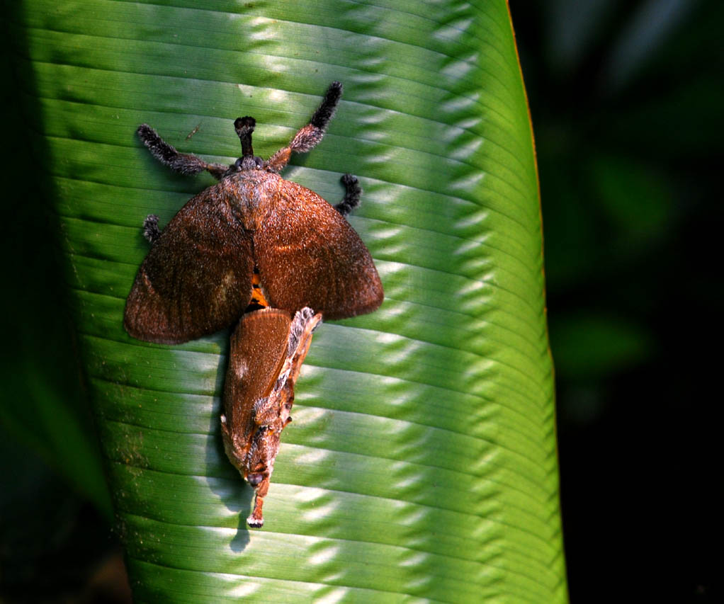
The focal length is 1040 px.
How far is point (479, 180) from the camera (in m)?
0.139
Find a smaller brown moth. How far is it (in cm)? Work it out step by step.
Location: (263, 392)
Edges: (248, 522), (278, 309)
Apparent size = √((278 - 248)² + (522 - 309)²) = 215 px
True size ≈ 2.7 cm
Depth = focal length × true size / apparent size = 1040 × 2.7 / 215 = 13.1 cm
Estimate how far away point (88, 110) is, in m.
0.134
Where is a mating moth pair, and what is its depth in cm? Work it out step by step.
Location: (254, 280)
Edges: (247, 519), (254, 122)
Apparent size = √((254 - 247)² + (519 - 122)²) = 397 px
True size ≈ 5.3 cm
Depth = focal length × true size / apparent size = 1040 × 5.3 / 397 = 13.9 cm
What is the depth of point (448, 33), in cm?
13.7
